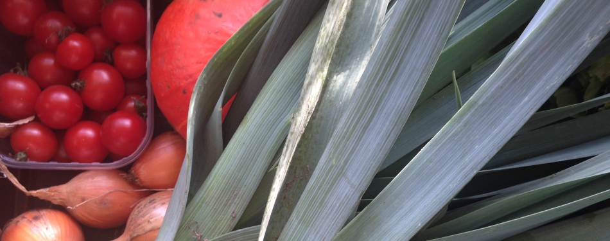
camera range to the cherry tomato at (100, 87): 24.5cm.
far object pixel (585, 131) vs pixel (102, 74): Pixel (102, 74).
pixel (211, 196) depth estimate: 14.5cm.
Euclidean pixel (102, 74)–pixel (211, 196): 14.3cm.
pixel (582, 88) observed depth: 16.0cm.
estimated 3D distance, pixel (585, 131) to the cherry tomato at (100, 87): 23.3cm.
